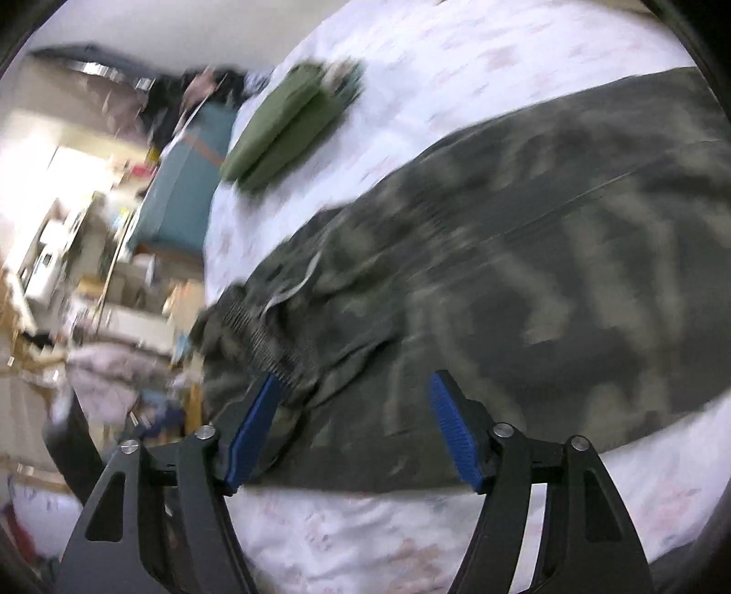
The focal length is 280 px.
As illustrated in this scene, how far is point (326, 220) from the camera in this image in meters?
0.321

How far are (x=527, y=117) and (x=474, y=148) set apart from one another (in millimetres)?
61

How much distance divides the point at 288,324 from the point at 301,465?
0.485 feet

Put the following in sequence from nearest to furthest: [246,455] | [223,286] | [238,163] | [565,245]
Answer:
1. [246,455]
2. [565,245]
3. [238,163]
4. [223,286]

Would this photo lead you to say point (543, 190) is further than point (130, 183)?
No

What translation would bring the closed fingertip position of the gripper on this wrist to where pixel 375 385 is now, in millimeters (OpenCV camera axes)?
(15, 27, 84)

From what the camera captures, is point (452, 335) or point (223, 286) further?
point (223, 286)

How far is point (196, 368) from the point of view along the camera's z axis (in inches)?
70.59

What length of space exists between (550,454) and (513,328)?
0.105m

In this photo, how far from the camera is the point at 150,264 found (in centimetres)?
78.9

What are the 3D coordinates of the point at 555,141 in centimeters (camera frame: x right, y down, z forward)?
(15.1, -12.2, 14.4)

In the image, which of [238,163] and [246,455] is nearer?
[246,455]

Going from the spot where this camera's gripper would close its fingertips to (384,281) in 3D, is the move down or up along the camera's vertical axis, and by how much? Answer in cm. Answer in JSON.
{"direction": "up", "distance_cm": 5.5}

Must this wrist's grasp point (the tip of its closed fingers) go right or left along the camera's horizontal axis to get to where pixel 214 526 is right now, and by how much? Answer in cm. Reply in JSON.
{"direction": "left", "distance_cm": 3.1}

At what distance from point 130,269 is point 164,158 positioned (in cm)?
214.1

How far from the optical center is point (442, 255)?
203 mm

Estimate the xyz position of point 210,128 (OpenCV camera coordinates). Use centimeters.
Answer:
(-53.7, -65.4, 79.7)

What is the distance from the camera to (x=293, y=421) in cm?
26.1

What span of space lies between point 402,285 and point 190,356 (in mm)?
2206

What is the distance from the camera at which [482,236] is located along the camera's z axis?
181 millimetres

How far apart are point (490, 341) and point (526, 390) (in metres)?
0.040

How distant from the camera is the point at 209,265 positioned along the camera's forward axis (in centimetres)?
55.0

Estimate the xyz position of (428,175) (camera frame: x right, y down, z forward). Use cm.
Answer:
(6.4, -11.3, 22.3)

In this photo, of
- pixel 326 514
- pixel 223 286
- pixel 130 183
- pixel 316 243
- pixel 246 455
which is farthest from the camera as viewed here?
pixel 130 183

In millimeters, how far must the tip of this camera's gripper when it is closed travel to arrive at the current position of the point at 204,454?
79

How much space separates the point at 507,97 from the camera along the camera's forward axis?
189 mm

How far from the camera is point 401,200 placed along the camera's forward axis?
23.7 cm
